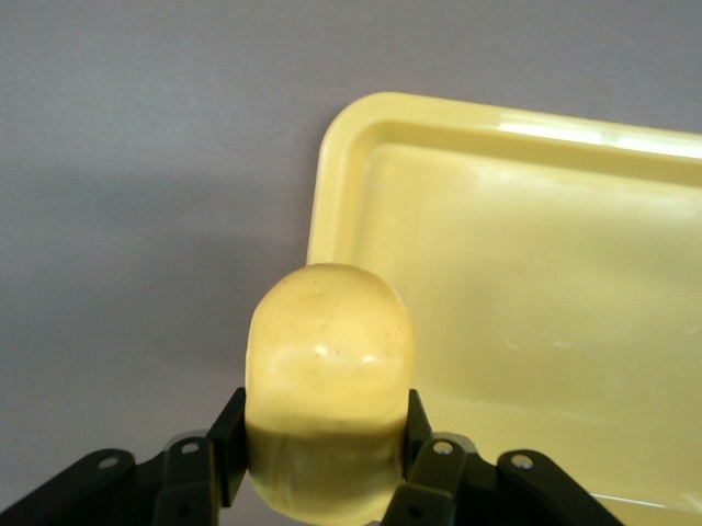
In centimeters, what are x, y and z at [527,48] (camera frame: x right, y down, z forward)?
(9.9, -12.5, 24.1)

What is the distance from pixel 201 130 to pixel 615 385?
1.036 ft

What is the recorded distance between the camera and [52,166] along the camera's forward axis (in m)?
0.279

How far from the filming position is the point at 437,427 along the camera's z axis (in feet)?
0.967

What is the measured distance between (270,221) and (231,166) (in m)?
0.042

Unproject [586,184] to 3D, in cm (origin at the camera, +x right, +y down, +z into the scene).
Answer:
(14.1, -5.0, 25.6)

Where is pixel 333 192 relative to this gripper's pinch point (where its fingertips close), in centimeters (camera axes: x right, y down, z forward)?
(-0.2, -10.6, 8.3)

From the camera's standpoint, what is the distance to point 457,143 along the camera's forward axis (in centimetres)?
25.0

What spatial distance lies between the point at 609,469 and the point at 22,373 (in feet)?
1.405

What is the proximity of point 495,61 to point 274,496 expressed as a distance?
24.5 centimetres

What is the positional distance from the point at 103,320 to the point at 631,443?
37.5cm

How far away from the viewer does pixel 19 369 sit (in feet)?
1.031

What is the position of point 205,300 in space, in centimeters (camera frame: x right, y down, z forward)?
(-10.1, 2.3, 28.9)

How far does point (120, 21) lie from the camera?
25.6cm

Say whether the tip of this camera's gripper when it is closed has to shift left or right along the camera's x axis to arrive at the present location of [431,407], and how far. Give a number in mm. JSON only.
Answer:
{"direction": "right", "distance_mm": 63}

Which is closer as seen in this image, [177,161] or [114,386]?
[177,161]

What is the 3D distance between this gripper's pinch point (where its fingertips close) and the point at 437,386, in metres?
0.143

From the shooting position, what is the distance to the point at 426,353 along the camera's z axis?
11.20 inches

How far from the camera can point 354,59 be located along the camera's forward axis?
249mm

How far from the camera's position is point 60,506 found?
91 mm

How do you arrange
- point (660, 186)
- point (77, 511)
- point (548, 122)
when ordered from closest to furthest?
point (77, 511)
point (548, 122)
point (660, 186)

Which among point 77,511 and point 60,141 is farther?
point 60,141

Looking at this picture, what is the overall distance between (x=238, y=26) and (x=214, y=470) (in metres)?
0.244

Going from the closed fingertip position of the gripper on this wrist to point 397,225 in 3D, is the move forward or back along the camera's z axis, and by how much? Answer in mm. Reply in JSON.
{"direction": "forward", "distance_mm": 105}

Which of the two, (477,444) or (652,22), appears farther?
(477,444)

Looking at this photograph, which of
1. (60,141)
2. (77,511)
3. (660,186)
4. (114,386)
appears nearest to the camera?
(77,511)

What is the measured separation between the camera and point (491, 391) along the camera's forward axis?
0.943ft
